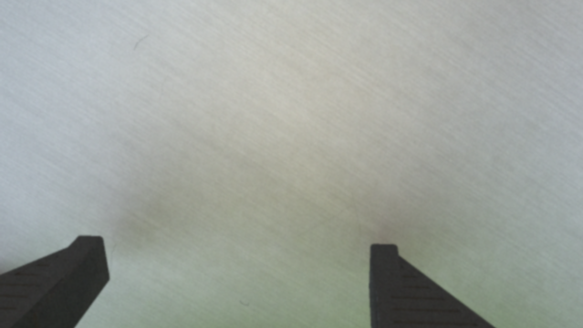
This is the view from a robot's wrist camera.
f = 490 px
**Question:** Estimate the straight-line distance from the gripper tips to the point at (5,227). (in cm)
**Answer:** Around 6.9 centimetres to the point at (5,227).

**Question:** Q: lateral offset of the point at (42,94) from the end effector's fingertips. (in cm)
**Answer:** Approximately 4.9 centimetres to the left.

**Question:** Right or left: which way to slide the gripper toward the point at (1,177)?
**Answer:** Left, that's it.

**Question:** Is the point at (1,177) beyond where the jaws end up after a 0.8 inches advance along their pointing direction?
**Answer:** No

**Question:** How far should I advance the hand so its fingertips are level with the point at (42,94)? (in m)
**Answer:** Close to 0.008 metres.

